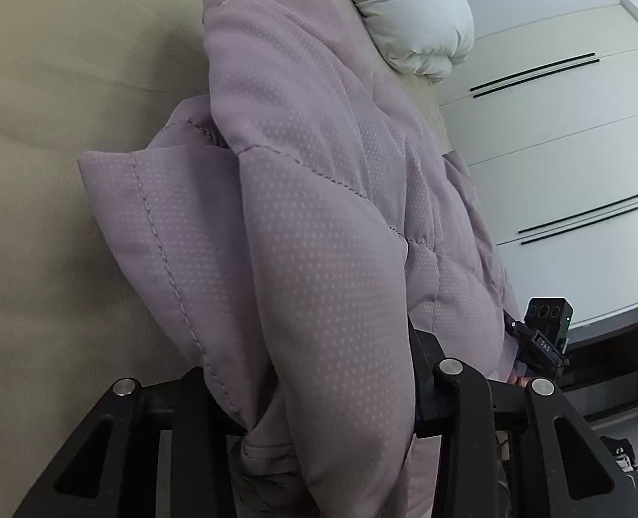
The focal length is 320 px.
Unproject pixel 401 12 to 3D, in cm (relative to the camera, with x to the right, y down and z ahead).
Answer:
(17.0, -51.5, 49.8)

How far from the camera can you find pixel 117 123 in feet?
0.409

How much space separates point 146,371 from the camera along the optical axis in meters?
0.116

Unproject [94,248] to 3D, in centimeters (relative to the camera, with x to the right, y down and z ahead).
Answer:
(-9.4, -0.2, 10.8)

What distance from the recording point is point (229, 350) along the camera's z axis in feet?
0.254

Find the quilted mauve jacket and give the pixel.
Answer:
(323, 225)

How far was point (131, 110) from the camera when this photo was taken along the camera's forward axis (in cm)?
13.2

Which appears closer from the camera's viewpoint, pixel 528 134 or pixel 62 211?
pixel 62 211

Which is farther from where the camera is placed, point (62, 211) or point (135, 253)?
point (62, 211)

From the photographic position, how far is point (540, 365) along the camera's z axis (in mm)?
383

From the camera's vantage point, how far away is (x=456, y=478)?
46mm

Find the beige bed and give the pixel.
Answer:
(37, 102)

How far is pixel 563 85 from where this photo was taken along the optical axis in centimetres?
133.4

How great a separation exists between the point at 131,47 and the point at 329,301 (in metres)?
0.182

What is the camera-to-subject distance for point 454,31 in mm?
544

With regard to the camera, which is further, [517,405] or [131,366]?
[131,366]

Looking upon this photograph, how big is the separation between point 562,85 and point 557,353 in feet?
6.421

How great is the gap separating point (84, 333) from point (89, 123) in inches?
3.75

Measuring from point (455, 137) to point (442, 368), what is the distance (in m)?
2.041
